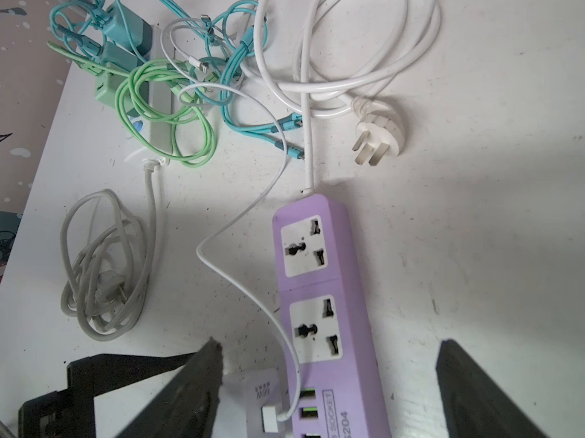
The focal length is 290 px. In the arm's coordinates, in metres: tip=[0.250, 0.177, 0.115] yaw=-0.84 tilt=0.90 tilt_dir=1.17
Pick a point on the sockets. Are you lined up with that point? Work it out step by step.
Sockets: pixel (303, 244)
Going straight down, the gripper lands at: (406, 322)
Offset right in the image: about -0.061 m
Offset up in the image: about 0.048 m
Image right, in the arm's axes = (cos(yaw), sin(yaw)) = (cos(-0.84), sin(-0.84)) = (0.667, -0.745)
Image up, in the arm's axes = (-sin(yaw), cos(yaw)) = (0.745, 0.667)
Move = offset right * image right + offset up * image up = -0.061 * (0.667, -0.745) + 0.048 * (0.745, 0.667) = (-0.005, 0.077) m
Goal = tip + move = (0.250, 0.177) + (-0.005, 0.077) = (0.245, 0.254) m
Distance to move = sqrt((-0.005)^2 + 0.077^2) = 0.077 m
Lined up (within 0.02 m)? 0.077 >= 0.02, so no
